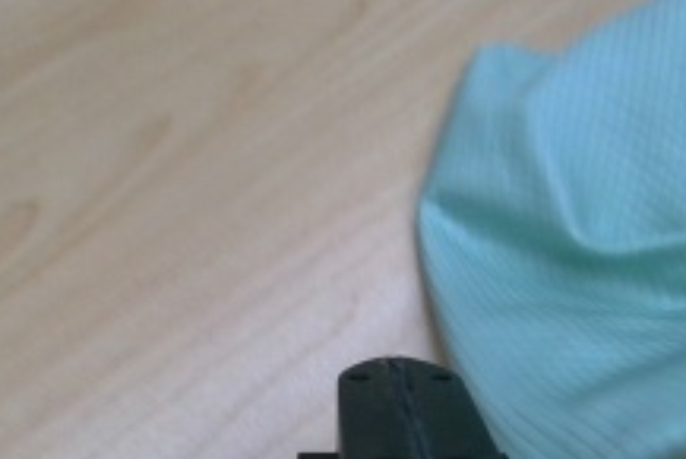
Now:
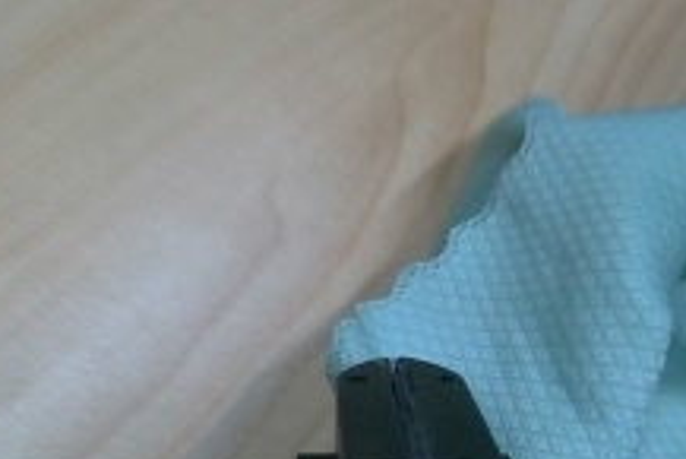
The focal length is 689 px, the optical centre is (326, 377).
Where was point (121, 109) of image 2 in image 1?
[561, 29]
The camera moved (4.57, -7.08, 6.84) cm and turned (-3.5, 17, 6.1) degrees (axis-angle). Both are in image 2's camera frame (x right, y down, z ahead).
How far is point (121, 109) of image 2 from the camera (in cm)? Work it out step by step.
In image 1: (561, 29)
Lens distortion: small
With the camera's turn undone = (561, 29) rotated by (3.5, -17, -6.1) degrees = (313, -20)
Parallax in x = 313 - 121 = 192 px
Pixels from centre = 313 - 326 = -13 px
Depth = (focal length * move right - pixels from centre * move ahead) / parallax = (689 * 4.57 - (-13) * 6.84) / 192 = (3148.73 - (-88.92)) / 192 = 3237.65 / 192 = 16.9 cm
